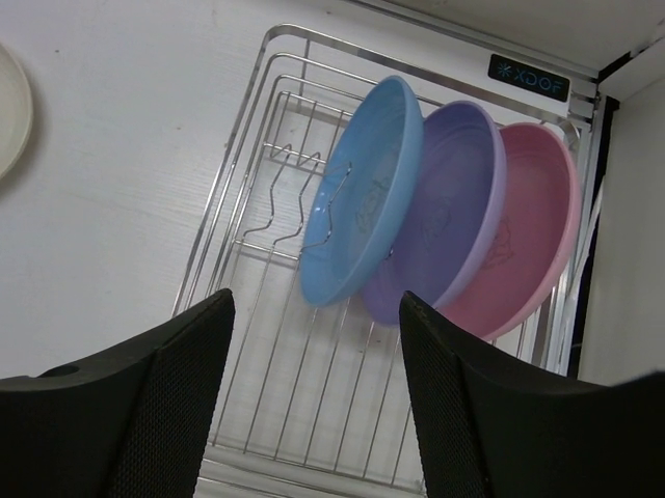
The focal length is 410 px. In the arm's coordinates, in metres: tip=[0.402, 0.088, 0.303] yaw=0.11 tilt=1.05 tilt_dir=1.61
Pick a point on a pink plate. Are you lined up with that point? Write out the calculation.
Pink plate: at (523, 267)
Where the gripper would land, going straight down: (293, 313)
Gap right in the picture ≈ 0.168 m
Gap up in the picture ≈ 0.034 m
Picture right, in the arm's axes = (cos(yaw), sin(yaw)) = (cos(0.11), sin(0.11)) = (0.994, 0.110)
Picture up, in the arm's axes = (-sin(yaw), cos(yaw)) = (-0.110, 0.994)
Move = gap right · picture right + gap up · picture up = 0.168 · (0.994, 0.110) + 0.034 · (-0.110, 0.994) = (0.163, 0.052) m
Target = tip + move = (0.402, 0.088) + (0.163, 0.052) = (0.565, 0.140) m
Distance to move = √(0.163² + 0.052²) = 0.171 m
Lined up (within 0.02 m)? 0.171 ≥ 0.02, so no
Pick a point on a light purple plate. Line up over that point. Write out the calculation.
Light purple plate: at (442, 244)
Where the gripper would land, going straight down: (293, 313)
Gap right in the picture ≈ 0.117 m
Gap up in the picture ≈ 0.057 m
Picture right, in the arm's axes = (cos(yaw), sin(yaw)) = (cos(0.11), sin(0.11)) = (0.994, 0.110)
Picture up, in the arm's axes = (-sin(yaw), cos(yaw)) = (-0.110, 0.994)
Move = gap right · picture right + gap up · picture up = 0.117 · (0.994, 0.110) + 0.057 · (-0.110, 0.994) = (0.110, 0.070) m
Target = tip + move = (0.402, 0.088) + (0.110, 0.070) = (0.512, 0.158) m
Distance to move = √(0.110² + 0.070²) = 0.130 m
Lined up already (within 0.02 m)? 0.130 ≥ 0.02, so no
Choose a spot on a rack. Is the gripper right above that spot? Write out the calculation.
Rack: at (313, 405)
Where the gripper would land, going straight down: (293, 313)
Gap right in the picture ≈ 0.023 m
Gap up in the picture ≈ -0.094 m
Picture right, in the arm's axes = (cos(yaw), sin(yaw)) = (cos(0.11), sin(0.11)) = (0.994, 0.110)
Picture up, in the arm's axes = (-sin(yaw), cos(yaw)) = (-0.110, 0.994)
Move = gap right · picture right + gap up · picture up = 0.023 · (0.994, 0.110) + (-0.094) · (-0.110, 0.994) = (0.033, -0.091) m
Target = tip + move = (0.402, 0.088) + (0.033, -0.091) = (0.435, -0.003) m
Distance to move = √(0.033² + (-0.091)²) = 0.097 m
Lined up (within 0.02 m)? 0.097 ≥ 0.02, so no
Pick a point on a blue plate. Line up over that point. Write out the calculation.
Blue plate: at (370, 175)
Where the gripper would land, going straight down: (293, 313)
Gap right in the picture ≈ 0.062 m
Gap up in the picture ≈ 0.120 m
Picture right, in the arm's axes = (cos(yaw), sin(yaw)) = (cos(0.11), sin(0.11)) = (0.994, 0.110)
Picture up, in the arm's axes = (-sin(yaw), cos(yaw)) = (-0.110, 0.994)
Move = gap right · picture right + gap up · picture up = 0.062 · (0.994, 0.110) + 0.120 · (-0.110, 0.994) = (0.048, 0.126) m
Target = tip + move = (0.402, 0.088) + (0.048, 0.126) = (0.450, 0.214) m
Distance to move = √(0.048² + 0.126²) = 0.135 m
Lined up already (within 0.02 m)? 0.135 ≥ 0.02, so no
